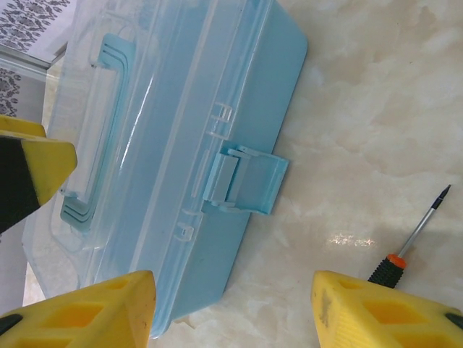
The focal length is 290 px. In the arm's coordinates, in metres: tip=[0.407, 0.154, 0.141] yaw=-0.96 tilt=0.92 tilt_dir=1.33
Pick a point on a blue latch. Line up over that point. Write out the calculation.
Blue latch: pixel (242, 181)
Where the gripper would land: (358, 256)
Offset right in the image ≈ -0.059 m
Offset up in the image ≈ 0.052 m
Image right, in the arm's axes = (cos(yaw), sin(yaw)) = (cos(-0.96), sin(-0.96)) = (0.574, -0.819)
Image up, in the arm's axes = (-sin(yaw), cos(yaw)) = (0.819, 0.574)
Move = offset right × image right + offset up × image up = -0.059 × (0.574, -0.819) + 0.052 × (0.819, 0.574) = (0.009, 0.078) m
Target = tip + move = (0.407, 0.154) + (0.009, 0.078) = (0.416, 0.232) m
Length of the move = √(0.009² + 0.078²) = 0.079 m
Lined up before moving (within 0.02 m)? 0.079 ≥ 0.02, so no
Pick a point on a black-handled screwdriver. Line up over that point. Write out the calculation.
Black-handled screwdriver: pixel (394, 259)
Where the gripper would land: (358, 256)
Offset right in the image ≈ 0.024 m
Offset up in the image ≈ 0.001 m
Image right, in the arm's axes = (cos(yaw), sin(yaw)) = (cos(-0.96), sin(-0.96)) = (0.574, -0.819)
Image up, in the arm's axes = (-sin(yaw), cos(yaw)) = (0.819, 0.574)
Move = offset right × image right + offset up × image up = 0.024 × (0.574, -0.819) + 0.001 × (0.819, 0.574) = (0.015, -0.019) m
Target = tip + move = (0.407, 0.154) + (0.015, -0.019) = (0.422, 0.135) m
Length of the move = √(0.015² + (-0.019)²) = 0.024 m
Lined up before moving (within 0.02 m)? 0.024 ≥ 0.02, so no
